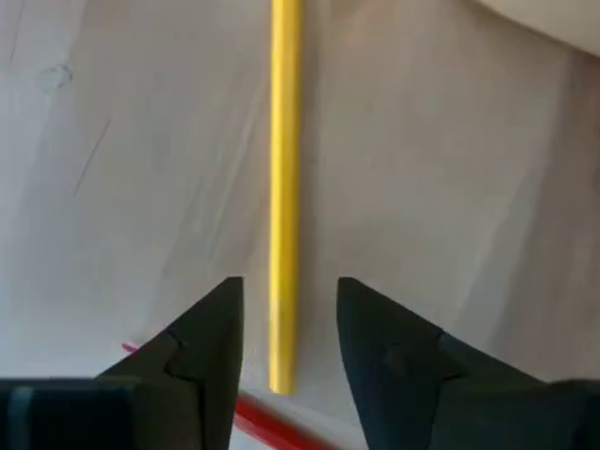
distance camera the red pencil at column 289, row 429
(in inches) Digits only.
5.0
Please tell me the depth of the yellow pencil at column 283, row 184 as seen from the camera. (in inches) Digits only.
4.7
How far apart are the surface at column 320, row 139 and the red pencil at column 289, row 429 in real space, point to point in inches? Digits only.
3.4
